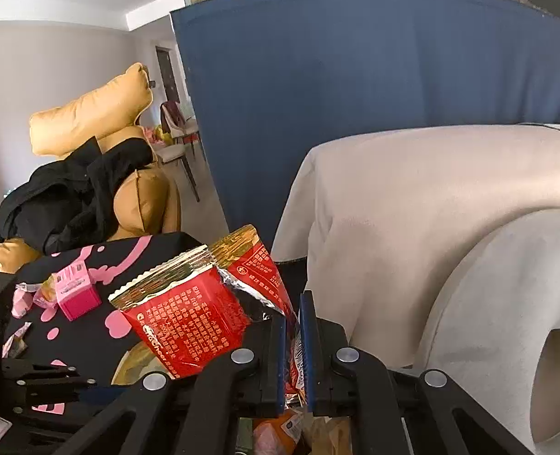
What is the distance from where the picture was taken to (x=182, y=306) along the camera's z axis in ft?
0.342

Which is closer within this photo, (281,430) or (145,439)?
(145,439)

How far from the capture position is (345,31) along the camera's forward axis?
13.05 inches

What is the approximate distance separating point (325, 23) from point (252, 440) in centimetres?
51.2

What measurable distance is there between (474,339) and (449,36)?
447 mm

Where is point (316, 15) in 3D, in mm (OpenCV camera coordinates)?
(49, -304, 321)

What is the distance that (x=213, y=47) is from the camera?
0.348 m

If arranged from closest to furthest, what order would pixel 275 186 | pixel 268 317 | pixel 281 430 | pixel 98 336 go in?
pixel 268 317 < pixel 281 430 < pixel 98 336 < pixel 275 186

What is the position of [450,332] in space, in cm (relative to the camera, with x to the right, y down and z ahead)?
(10.8, 6.7, 14.7)

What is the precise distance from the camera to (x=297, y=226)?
459 millimetres

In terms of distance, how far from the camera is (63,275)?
397mm

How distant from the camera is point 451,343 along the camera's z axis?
14.2cm

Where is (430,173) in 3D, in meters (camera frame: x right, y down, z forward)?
(0.123, -0.044, 0.205)

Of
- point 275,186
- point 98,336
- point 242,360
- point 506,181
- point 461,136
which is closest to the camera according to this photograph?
point 242,360

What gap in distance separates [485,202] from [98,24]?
4474 mm

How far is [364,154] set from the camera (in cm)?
27.2

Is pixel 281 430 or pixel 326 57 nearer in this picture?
pixel 281 430

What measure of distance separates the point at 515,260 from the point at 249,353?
0.183 m

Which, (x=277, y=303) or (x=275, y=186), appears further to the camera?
(x=275, y=186)

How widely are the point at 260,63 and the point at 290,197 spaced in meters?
0.216

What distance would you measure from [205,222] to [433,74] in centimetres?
181.8

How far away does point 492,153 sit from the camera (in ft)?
0.709

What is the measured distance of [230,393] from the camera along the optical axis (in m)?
0.061
